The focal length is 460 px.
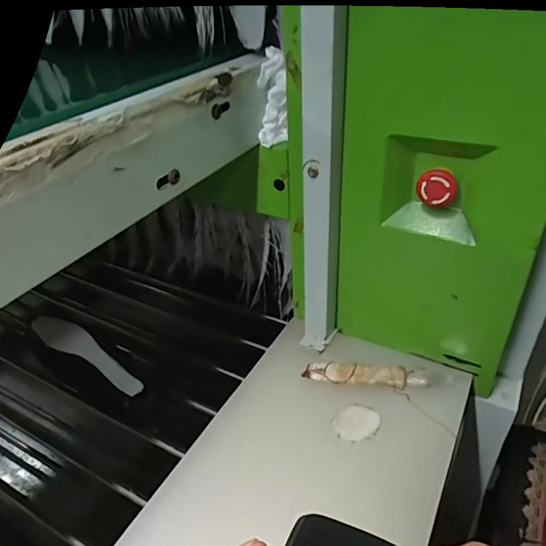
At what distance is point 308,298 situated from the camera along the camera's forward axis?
1.865ft

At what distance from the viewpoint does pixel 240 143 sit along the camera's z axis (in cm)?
48.4

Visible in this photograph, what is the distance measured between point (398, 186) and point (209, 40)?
260mm

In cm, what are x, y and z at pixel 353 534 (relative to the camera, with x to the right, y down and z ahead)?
(3.0, 9.6, 16.9)

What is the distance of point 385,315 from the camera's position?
0.558m

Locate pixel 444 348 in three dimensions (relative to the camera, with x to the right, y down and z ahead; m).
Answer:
(0.206, 0.090, 0.553)

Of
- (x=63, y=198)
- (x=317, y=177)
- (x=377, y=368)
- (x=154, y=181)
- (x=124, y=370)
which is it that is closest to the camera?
(x=63, y=198)

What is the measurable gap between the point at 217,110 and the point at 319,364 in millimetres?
304

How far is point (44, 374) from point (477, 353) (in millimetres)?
559

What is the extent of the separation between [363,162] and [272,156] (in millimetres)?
103

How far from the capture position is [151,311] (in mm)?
702

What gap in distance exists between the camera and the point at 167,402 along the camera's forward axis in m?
0.577

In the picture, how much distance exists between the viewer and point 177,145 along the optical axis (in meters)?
0.398

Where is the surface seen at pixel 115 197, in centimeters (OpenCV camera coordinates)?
(-12.3, -5.9, 35.8)

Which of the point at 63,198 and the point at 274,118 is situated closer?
the point at 63,198

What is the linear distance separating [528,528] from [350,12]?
0.674m

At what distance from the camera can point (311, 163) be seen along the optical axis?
1.499ft

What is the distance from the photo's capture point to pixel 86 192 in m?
0.327

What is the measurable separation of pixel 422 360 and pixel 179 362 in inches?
12.61

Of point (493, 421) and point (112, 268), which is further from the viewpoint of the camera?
point (112, 268)

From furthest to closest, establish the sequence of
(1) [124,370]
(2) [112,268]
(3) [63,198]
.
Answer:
(2) [112,268]
(1) [124,370]
(3) [63,198]

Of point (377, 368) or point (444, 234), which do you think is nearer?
point (444, 234)

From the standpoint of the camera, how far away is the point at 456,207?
0.461 meters
